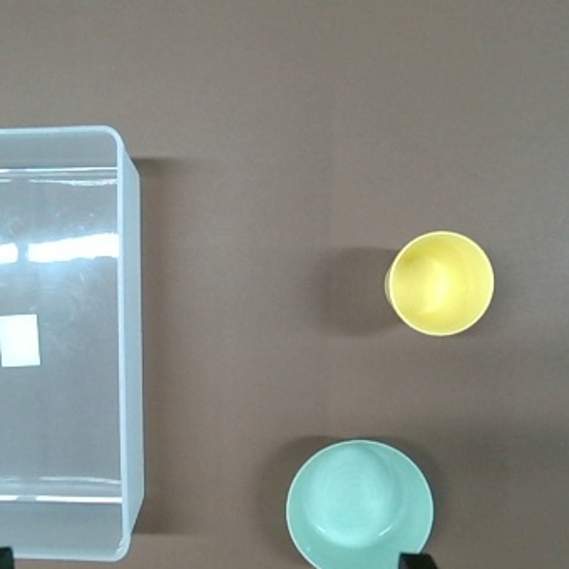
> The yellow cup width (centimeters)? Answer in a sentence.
The yellow cup has a width of 9.0 centimeters.
